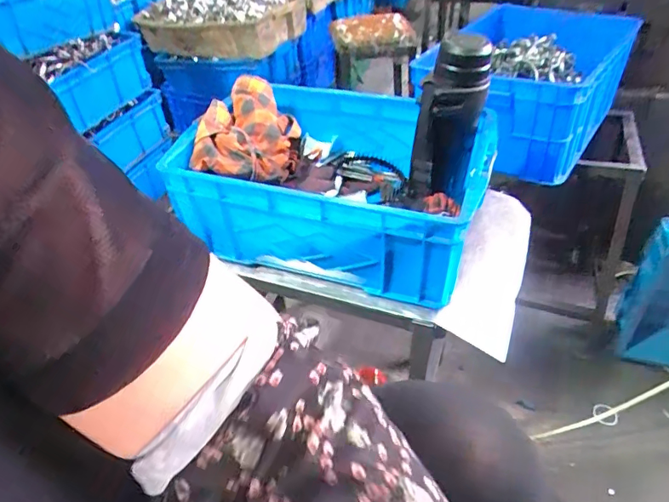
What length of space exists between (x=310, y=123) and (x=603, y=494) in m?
1.00

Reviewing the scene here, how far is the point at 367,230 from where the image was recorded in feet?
2.03

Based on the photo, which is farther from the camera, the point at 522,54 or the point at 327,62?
the point at 327,62

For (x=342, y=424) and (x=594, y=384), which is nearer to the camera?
(x=342, y=424)

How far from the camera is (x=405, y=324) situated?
69.8 centimetres

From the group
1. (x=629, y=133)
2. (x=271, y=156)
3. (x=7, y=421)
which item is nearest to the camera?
(x=7, y=421)

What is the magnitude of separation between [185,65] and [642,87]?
1.48 m

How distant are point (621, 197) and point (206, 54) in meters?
1.42

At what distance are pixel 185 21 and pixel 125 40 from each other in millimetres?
374

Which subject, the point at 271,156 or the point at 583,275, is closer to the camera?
the point at 271,156

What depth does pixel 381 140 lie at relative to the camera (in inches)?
33.32

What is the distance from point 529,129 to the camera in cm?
92.1

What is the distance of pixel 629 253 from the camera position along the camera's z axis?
58.40 inches

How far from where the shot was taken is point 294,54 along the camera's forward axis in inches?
67.60

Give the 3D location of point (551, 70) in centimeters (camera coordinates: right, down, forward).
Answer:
(50.5, -42.0, 109.8)

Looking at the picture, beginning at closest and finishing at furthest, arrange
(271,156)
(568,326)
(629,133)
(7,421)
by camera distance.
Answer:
(7,421), (271,156), (629,133), (568,326)

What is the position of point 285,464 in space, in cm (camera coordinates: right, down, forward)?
(-1.7, 7.4, 16.5)

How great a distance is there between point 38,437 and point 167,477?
0.158 ft

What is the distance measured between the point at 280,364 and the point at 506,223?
2.374ft

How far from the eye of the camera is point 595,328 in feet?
4.25

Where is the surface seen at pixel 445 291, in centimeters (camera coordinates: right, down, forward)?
(15.7, 5.7, 67.0)

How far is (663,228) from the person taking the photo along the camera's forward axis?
1139mm

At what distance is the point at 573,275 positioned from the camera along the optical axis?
5.035ft
